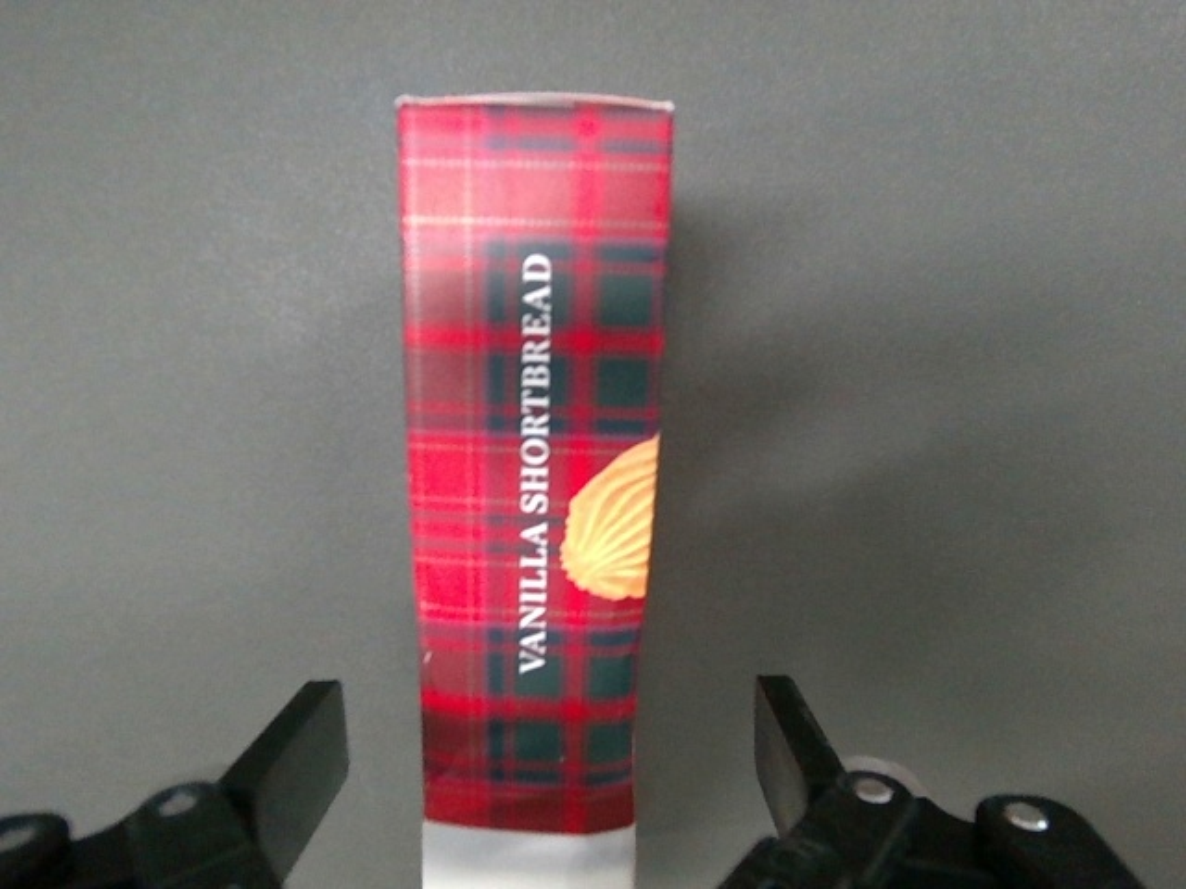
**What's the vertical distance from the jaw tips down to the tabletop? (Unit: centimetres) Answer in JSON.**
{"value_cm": 6.3}

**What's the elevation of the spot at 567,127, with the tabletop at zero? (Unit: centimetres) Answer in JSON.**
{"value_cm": 10.3}

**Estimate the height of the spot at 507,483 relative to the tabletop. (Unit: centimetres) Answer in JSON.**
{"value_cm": 10.1}

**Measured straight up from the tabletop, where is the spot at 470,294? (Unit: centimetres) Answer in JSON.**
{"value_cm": 10.2}

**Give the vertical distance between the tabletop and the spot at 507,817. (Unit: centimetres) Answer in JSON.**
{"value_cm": 10.2}

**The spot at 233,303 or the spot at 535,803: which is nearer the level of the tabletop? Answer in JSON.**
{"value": "spot at 233,303"}

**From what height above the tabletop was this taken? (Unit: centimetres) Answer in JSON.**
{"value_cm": 21.1}

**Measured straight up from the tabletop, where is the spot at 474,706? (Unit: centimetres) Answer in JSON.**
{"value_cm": 10.2}

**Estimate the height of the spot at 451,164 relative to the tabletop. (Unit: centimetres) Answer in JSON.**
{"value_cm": 10.3}

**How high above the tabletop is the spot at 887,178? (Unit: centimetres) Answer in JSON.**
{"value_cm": 0.0}

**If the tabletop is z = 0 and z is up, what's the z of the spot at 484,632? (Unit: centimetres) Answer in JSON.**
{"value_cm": 10.2}

